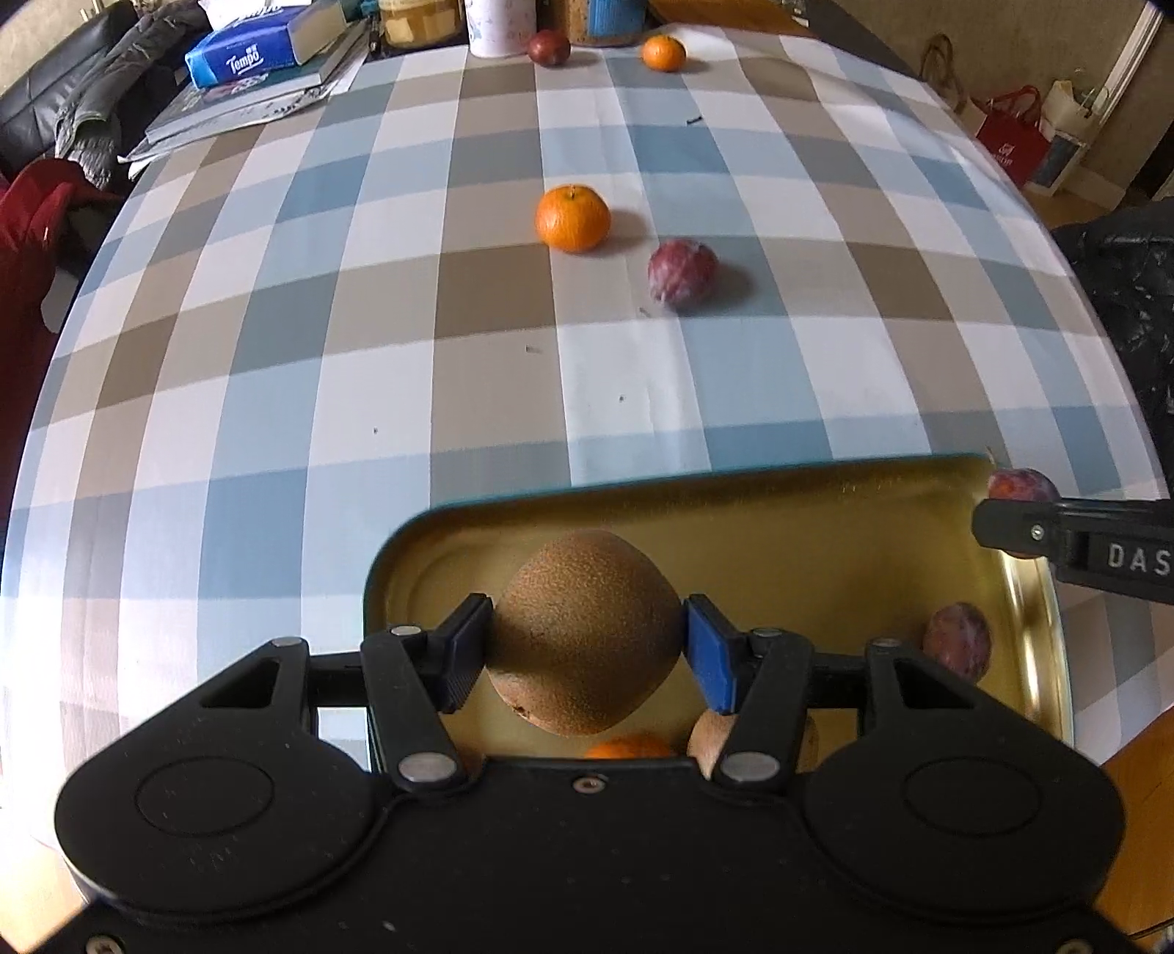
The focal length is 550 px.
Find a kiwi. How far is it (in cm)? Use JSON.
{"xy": [588, 624], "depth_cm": 12.9}
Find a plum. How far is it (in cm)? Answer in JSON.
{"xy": [955, 641], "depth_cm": 19.0}
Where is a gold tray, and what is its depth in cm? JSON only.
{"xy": [841, 555], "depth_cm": 23.0}
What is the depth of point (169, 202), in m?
0.328
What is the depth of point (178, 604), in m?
0.214
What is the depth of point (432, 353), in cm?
26.6
